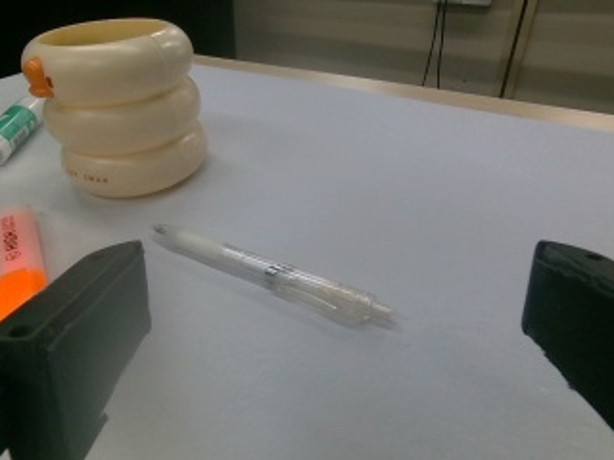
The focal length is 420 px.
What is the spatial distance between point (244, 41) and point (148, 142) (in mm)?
1596

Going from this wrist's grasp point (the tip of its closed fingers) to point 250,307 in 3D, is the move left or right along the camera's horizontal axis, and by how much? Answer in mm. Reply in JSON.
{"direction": "left", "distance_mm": 33}

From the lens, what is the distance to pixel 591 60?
124.7 cm

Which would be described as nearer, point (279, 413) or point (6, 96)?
point (279, 413)

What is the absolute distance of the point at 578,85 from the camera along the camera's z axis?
1.293 metres

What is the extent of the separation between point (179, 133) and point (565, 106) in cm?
143.7

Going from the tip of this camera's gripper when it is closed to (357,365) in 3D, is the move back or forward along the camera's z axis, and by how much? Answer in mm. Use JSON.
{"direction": "forward", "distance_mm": 61}

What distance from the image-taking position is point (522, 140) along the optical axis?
1.093 feet

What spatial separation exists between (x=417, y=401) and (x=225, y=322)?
89 millimetres

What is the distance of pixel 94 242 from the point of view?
24.4 cm

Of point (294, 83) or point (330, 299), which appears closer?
point (330, 299)

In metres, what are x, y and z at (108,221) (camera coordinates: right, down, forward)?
(-0.126, -0.005, 0.261)

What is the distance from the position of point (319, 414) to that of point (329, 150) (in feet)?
0.716

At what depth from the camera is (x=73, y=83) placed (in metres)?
0.225

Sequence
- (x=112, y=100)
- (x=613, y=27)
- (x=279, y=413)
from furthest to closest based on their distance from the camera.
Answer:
(x=613, y=27), (x=112, y=100), (x=279, y=413)

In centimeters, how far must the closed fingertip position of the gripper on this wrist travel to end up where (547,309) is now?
5.2

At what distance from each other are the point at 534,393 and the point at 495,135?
237 millimetres

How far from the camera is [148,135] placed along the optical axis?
255 mm

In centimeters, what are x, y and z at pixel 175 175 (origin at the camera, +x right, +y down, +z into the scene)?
(-8.9, -3.7, 28.1)

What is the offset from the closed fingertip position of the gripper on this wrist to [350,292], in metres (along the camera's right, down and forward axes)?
(0.014, 0.023, 0.084)

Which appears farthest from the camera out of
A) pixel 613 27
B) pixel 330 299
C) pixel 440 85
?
pixel 440 85

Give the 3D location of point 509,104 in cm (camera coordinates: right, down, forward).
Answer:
(21.9, -13.6, 45.5)

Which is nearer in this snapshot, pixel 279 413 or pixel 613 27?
pixel 279 413

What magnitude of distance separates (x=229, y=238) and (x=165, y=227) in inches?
1.54

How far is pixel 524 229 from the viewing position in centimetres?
24.4

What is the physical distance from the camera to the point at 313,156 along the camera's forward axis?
1.059ft

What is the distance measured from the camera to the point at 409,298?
20.3 centimetres
